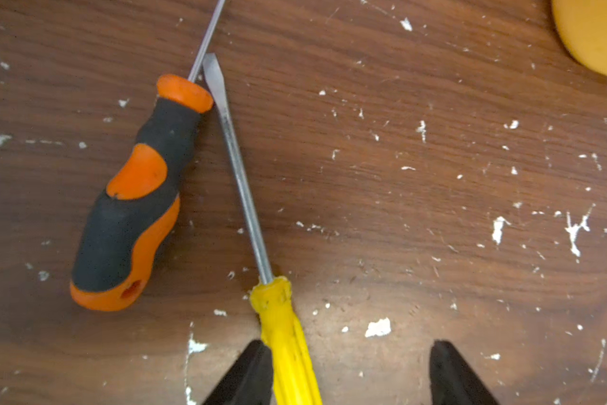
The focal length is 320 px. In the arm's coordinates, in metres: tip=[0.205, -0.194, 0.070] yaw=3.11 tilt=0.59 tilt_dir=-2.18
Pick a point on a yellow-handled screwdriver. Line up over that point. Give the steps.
Yellow-handled screwdriver: pixel (285, 339)
Going straight down, the gripper lands at: (306, 284)
Gap right in the image ≈ -0.013 m
Gap up in the image ≈ -0.014 m
Image right, in the arm's axes = (cos(yaw), sin(yaw)) = (cos(3.11), sin(3.11)) = (-1.000, 0.032)
Image up, in the arm's axes = (-sin(yaw), cos(yaw)) = (-0.032, -1.000)
Move = gap right × image right + gap up × image up = -0.013 × (-1.000, 0.032) + (-0.014) × (-0.032, -1.000) = (0.013, 0.014) m
Target = tip + move = (0.205, -0.194) + (0.013, 0.014) = (0.218, -0.180) m
Distance to move = √(0.013² + 0.014²) = 0.019 m
Lined up already (within 0.02 m)? 0.019 < 0.02, so yes
